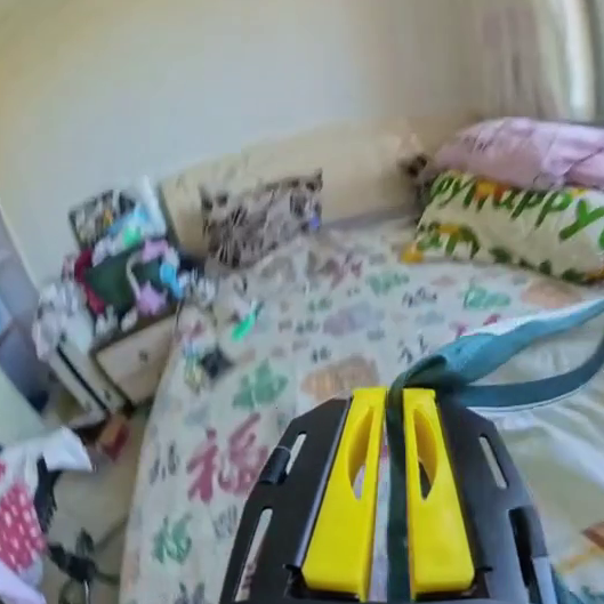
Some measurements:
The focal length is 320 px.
How far does the camera sit from pixel column 248, row 246 in feet? Just the number.
5

Tell me: pixel column 494, row 560 or pixel column 325, row 328, which is nearer the camera?
pixel column 494, row 560

For pixel column 114, row 492 and pixel column 467, row 505, whose distance to the camera is larger?
pixel column 114, row 492

Say the depth of pixel column 465, row 119. (Unit: feet) Just the number.
6

Can you estimate how far pixel column 114, row 492 is from pixel column 494, row 560 in feet? Just the number.
6

dist pixel column 467, row 505 to pixel column 465, row 119 in feet? Just the number.
7

Depth of pixel column 167, row 232 from the viewer in feet? Just the number.
6

I'm wondering how far pixel column 325, row 328 is from pixel column 167, row 232. (Unit: feet) Just the number.
4

